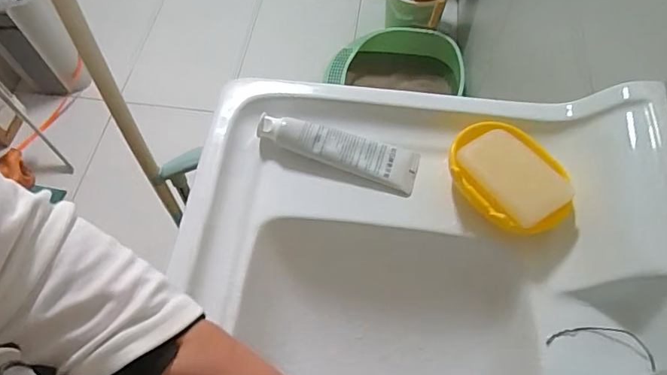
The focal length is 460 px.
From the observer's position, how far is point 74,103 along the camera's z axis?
5.613 ft

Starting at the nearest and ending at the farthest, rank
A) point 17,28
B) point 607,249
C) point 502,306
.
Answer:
point 502,306 → point 607,249 → point 17,28

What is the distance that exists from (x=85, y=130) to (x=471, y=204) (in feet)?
5.664

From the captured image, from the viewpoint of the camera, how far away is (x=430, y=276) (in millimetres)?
517

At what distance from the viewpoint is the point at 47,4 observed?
1.432m

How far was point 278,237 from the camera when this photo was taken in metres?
0.515

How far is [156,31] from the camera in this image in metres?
2.345

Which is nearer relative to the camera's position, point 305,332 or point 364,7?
point 305,332

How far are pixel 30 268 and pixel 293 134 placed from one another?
30.5 centimetres

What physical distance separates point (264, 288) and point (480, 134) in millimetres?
295

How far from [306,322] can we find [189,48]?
2184 mm

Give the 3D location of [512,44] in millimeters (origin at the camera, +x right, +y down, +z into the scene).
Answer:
(638, -511, 1663)

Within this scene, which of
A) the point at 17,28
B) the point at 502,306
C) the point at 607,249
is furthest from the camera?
the point at 17,28

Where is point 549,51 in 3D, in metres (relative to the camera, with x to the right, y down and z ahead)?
(0.742, -0.468, 1.602)

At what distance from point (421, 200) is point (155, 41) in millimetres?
2240

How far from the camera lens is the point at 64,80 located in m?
1.626

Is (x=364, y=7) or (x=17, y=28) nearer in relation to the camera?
(x=17, y=28)

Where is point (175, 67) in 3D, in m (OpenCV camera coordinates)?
(-0.844, -0.641, 2.427)

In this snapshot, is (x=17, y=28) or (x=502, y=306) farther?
(x=17, y=28)

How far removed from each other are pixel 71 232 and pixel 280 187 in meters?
0.259

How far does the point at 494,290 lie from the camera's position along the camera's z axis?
49.9cm

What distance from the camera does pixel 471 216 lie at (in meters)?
0.493

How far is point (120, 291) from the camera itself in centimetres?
28.7
